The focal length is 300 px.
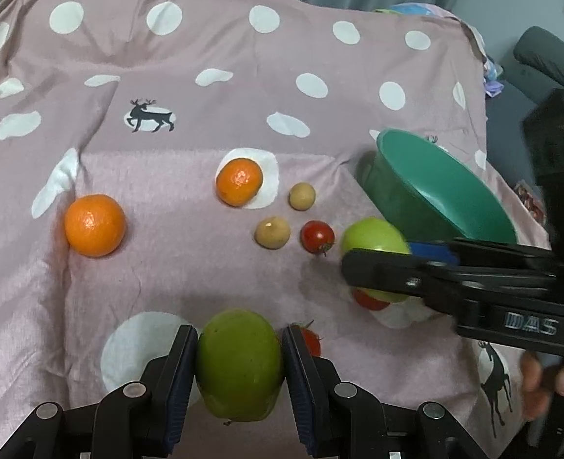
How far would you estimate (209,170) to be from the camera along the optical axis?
0.274 metres

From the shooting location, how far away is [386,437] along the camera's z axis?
0.185ft

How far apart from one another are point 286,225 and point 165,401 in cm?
18.8

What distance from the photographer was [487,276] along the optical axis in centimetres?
8.9

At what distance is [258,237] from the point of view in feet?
0.793

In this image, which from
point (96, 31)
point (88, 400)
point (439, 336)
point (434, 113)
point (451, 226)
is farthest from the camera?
point (434, 113)

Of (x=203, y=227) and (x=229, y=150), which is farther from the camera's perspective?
(x=229, y=150)

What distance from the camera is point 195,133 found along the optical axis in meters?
0.341

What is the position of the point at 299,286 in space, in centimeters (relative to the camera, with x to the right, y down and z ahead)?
(1.4, 4.4, 23.0)

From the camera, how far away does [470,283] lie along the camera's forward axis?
8.9cm

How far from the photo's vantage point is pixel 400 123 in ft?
2.021

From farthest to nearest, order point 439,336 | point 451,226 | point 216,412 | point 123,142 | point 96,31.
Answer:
point 96,31
point 123,142
point 451,226
point 439,336
point 216,412

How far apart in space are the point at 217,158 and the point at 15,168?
0.714 feet

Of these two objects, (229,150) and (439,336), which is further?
(229,150)

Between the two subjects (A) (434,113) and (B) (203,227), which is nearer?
(B) (203,227)

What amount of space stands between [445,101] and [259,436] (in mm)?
753

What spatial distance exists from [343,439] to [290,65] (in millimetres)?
628

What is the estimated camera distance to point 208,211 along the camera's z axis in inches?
10.23

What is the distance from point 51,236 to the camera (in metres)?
0.155

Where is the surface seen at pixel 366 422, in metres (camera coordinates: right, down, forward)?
(0.023, 0.047, 0.062)

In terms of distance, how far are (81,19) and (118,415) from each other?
613 millimetres

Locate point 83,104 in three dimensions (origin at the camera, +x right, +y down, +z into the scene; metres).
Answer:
(-0.268, -0.184, 0.327)

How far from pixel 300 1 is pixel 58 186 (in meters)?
0.650
